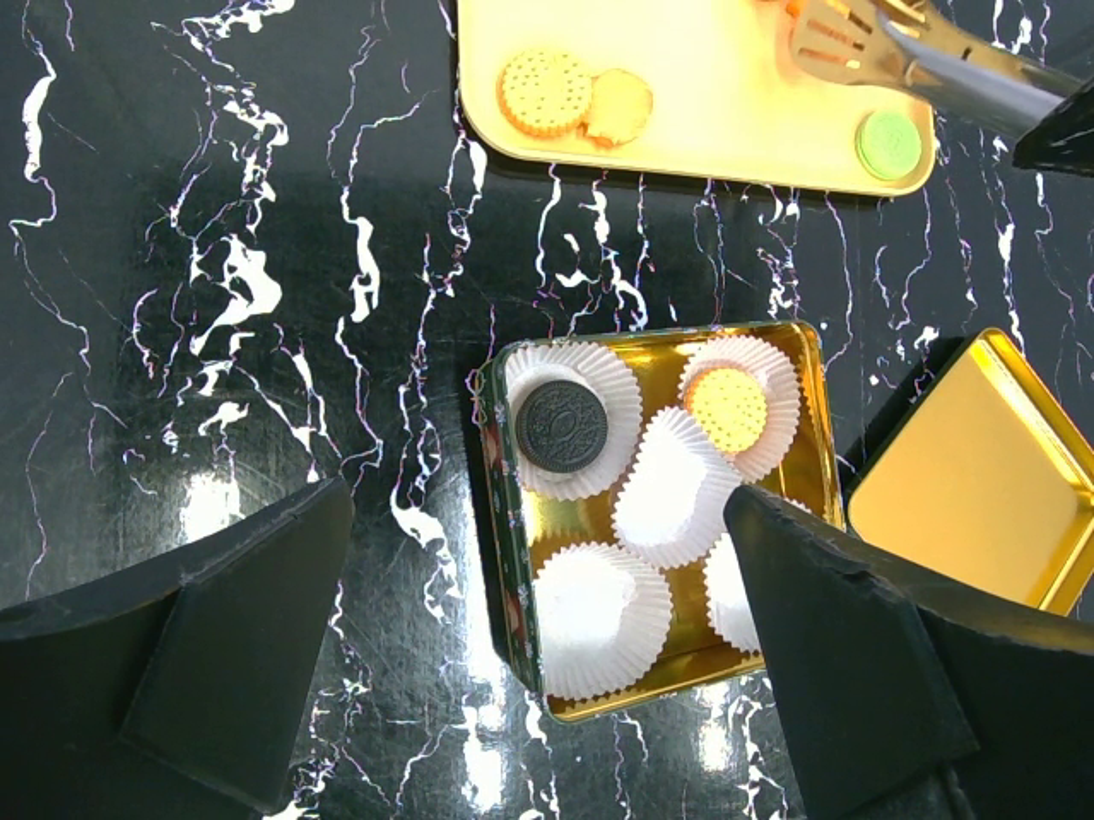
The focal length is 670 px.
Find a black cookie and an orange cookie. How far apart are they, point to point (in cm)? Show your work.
Black cookie: pixel (559, 419), depth ≈ 33.0 cm
Orange cookie: pixel (544, 89), depth ≈ 34.3 cm
Gap in the image plane ≈ 17.1 cm
Depth gap = 34.3 - 33.0 = 1.3 cm
Straight-line distance = sqrt(gap in the image plane^2 + depth gap^2) = sqrt(17.1^2 + 1.3^2) = 17.1 cm
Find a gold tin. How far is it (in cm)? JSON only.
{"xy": [807, 465], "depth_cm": 35.1}
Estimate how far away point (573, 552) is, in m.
0.31
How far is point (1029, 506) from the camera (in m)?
0.45
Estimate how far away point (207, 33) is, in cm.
31.3
